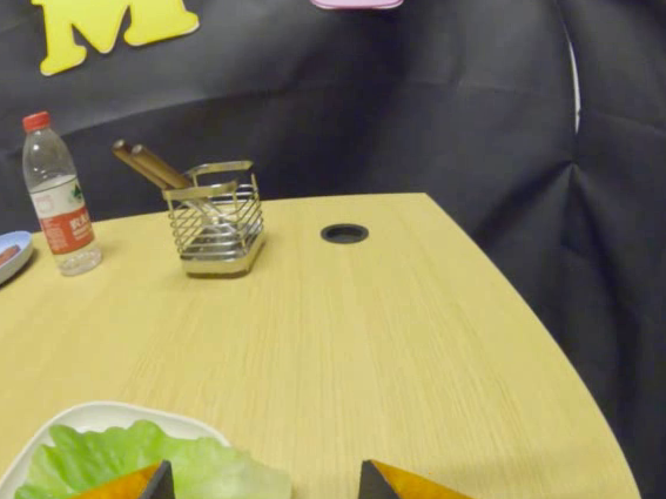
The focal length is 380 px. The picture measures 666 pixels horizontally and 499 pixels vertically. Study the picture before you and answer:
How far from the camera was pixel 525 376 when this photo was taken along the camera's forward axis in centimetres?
22.7

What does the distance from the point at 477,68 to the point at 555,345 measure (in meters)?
0.624

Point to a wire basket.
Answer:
[215, 220]

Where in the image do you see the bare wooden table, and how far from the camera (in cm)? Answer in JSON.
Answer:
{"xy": [354, 343], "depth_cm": 27.0}

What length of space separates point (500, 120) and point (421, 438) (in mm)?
700

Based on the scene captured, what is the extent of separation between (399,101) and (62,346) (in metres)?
0.694

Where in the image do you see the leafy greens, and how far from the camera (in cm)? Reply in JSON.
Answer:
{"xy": [207, 483], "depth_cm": 13.1}

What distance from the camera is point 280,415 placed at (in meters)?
0.203

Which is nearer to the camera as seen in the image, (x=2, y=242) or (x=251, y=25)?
(x=2, y=242)

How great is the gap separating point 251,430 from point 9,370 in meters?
0.242

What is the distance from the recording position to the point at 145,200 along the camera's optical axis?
0.701 m

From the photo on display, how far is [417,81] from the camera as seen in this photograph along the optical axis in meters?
0.647

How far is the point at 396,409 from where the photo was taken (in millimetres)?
207

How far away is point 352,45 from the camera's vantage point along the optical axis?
0.608 m

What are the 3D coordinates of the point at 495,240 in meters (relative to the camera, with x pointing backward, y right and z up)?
(-0.782, 0.358, 0.035)

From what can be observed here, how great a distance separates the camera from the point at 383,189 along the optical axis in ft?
2.442

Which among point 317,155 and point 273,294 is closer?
point 273,294

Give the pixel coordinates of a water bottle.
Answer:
[60,196]

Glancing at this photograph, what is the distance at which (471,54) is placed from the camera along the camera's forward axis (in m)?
0.607

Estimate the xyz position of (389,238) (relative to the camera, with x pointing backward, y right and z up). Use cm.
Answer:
(-44.2, 6.6, 1.5)

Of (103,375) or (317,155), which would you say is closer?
(103,375)

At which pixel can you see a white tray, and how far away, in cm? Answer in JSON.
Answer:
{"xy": [95, 417], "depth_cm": 18.1}
